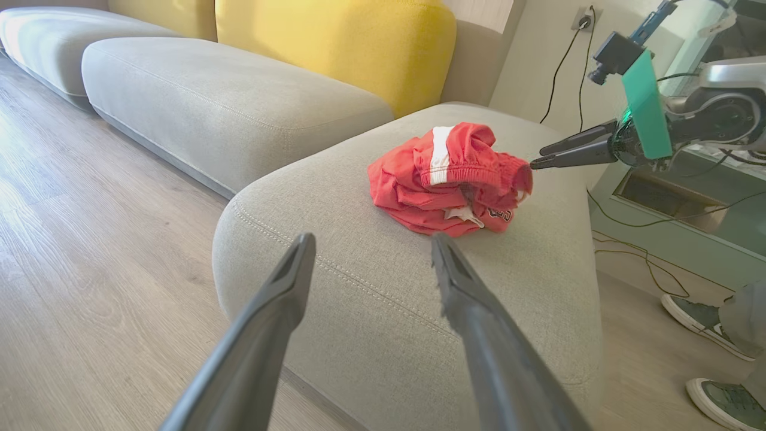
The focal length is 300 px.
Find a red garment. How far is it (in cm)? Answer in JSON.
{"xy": [450, 157], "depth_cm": 31.5}
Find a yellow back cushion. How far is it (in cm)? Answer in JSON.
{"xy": [376, 43], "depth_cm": 104.7}
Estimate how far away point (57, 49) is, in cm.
113.3
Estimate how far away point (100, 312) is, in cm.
58.4
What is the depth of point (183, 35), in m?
1.54
